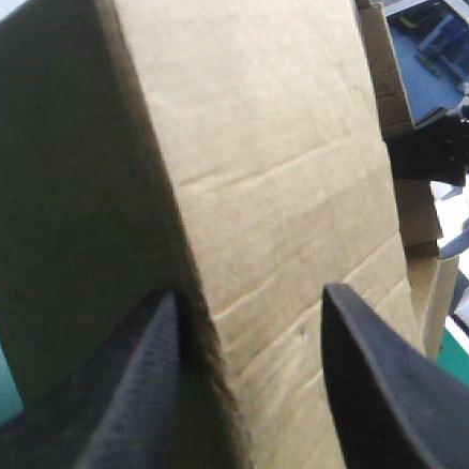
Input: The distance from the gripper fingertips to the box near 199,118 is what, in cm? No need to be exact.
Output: 5
